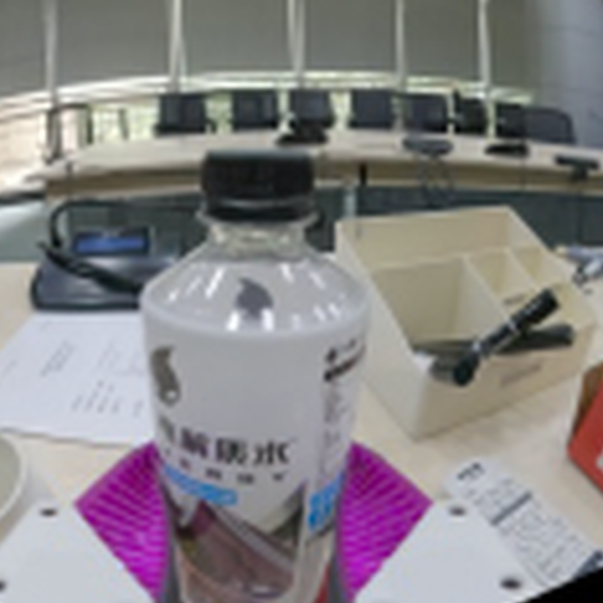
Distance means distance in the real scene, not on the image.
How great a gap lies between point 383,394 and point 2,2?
5.473 metres

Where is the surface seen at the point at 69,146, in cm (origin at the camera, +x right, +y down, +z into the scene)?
(-249.2, -165.5, 420.4)

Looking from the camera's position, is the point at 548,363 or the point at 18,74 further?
the point at 18,74

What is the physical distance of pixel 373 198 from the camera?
1.835 m

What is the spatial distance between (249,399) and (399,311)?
0.317 meters

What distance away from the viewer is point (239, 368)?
8.8 centimetres

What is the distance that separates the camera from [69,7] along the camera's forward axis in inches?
140.91

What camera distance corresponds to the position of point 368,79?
4907mm

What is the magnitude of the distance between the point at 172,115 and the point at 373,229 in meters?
4.039

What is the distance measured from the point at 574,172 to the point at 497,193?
0.422 metres

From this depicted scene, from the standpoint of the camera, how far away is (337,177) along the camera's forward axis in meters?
1.616

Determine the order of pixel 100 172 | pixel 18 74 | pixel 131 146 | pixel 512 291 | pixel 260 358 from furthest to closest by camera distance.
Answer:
pixel 18 74
pixel 131 146
pixel 100 172
pixel 512 291
pixel 260 358

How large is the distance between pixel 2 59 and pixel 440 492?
541.9 cm

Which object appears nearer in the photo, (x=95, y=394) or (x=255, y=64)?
(x=95, y=394)

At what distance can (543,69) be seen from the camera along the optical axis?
3.560 m

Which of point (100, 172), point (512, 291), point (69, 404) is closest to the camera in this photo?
point (69, 404)

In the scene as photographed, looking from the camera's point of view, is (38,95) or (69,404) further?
(38,95)

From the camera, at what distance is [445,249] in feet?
1.443

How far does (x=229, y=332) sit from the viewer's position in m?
0.086

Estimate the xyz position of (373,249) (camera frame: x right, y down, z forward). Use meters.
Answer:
(0.067, -0.046, 0.407)

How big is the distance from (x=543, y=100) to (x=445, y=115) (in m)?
1.464

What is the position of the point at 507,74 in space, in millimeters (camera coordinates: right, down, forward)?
(3035, -3120, 5323)

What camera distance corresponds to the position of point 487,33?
16.375 ft
